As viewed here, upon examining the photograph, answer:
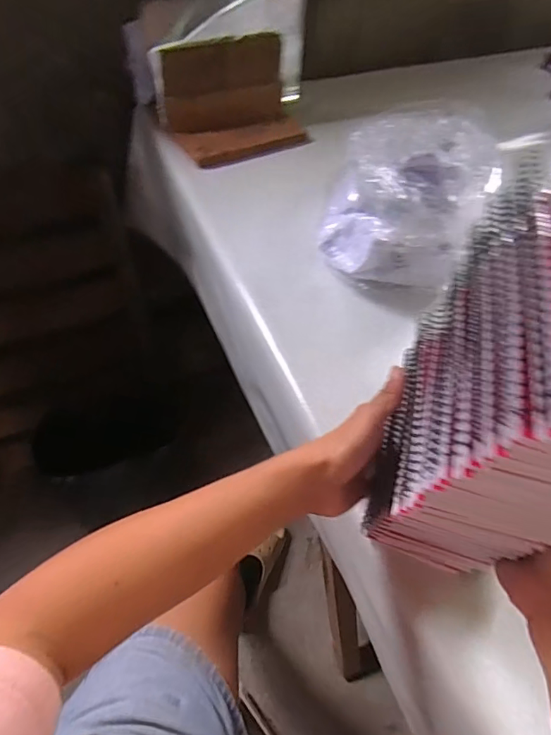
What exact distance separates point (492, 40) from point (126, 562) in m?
1.520

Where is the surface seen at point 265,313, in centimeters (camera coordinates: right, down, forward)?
(-1.2, -6.3, 54.3)

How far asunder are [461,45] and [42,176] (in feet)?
3.661

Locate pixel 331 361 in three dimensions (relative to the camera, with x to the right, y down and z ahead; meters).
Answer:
(0.062, -0.007, 0.516)

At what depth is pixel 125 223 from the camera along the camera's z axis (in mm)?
990

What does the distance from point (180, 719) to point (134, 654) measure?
0.271 ft

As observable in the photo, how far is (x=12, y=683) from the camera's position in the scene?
0.206 metres

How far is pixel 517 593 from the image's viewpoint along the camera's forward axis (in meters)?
0.309

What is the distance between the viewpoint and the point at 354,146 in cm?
51.9

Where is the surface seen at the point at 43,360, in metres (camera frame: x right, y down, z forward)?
(-0.540, -0.016, 1.082)

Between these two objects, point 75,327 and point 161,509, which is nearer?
point 161,509

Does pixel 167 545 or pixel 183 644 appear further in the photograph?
pixel 183 644

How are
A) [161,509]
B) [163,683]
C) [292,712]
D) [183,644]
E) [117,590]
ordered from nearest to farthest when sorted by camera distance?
[117,590]
[161,509]
[163,683]
[183,644]
[292,712]

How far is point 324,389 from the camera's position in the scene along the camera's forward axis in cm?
49.2

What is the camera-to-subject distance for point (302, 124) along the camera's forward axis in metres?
0.787

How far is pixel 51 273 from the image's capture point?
40.23 inches

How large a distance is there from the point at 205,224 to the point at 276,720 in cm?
94.7

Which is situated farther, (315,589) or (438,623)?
(315,589)

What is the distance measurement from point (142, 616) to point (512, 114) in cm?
97.3

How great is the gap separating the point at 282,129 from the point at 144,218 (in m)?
0.354

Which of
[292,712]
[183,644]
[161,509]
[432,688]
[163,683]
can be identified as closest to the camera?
[161,509]

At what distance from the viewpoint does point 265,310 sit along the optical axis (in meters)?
0.547

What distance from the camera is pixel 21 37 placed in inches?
30.54
